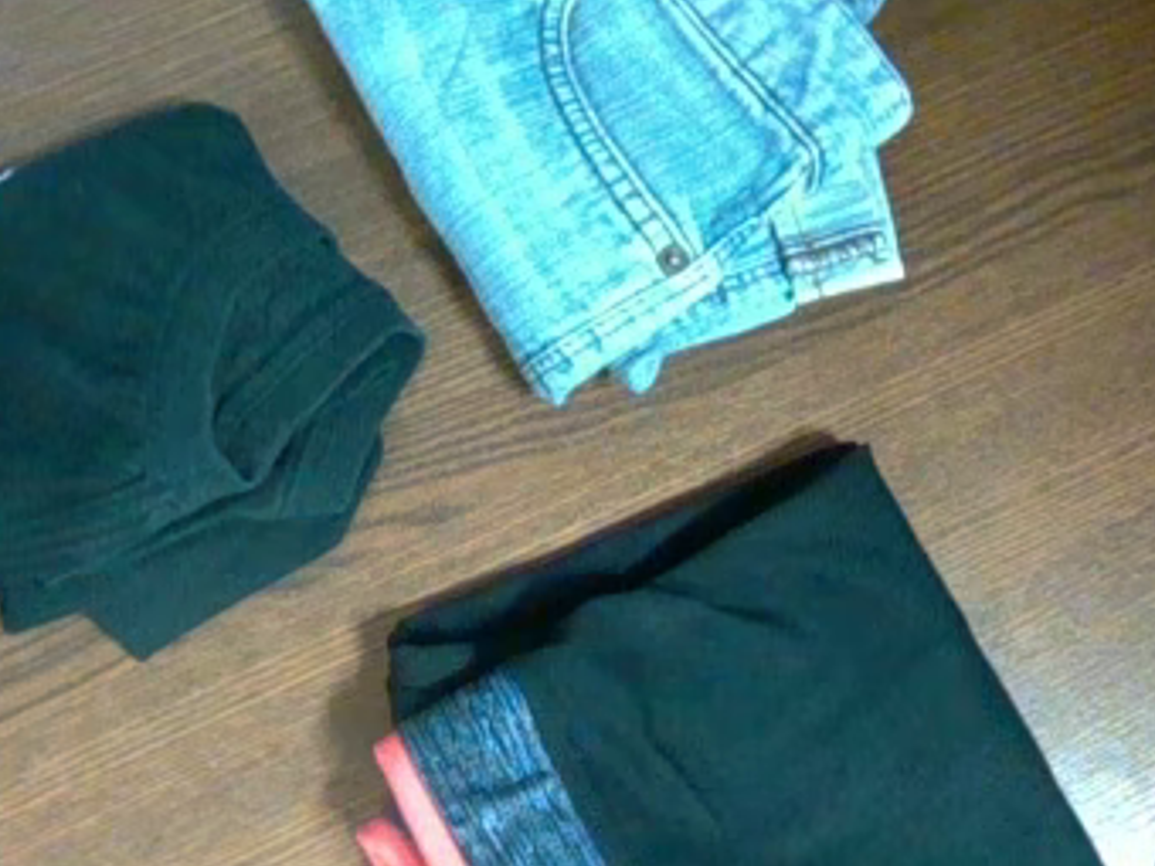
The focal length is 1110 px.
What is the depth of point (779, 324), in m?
0.382
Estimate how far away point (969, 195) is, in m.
0.393
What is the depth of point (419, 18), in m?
0.349
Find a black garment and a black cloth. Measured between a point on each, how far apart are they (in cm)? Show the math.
Black garment: pixel (120, 351), depth ≈ 33.7 cm
Black cloth: pixel (800, 765), depth ≈ 33.6 cm
Difference across the image ≈ 24.3 cm
Depth difference = 33.7 - 33.6 = 0.1 cm
Distance = sqrt(difference across the image^2 + depth difference^2) = sqrt(24.3^2 + 0.1^2) = 24.3 cm
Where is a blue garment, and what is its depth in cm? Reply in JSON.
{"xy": [633, 89], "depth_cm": 35.1}
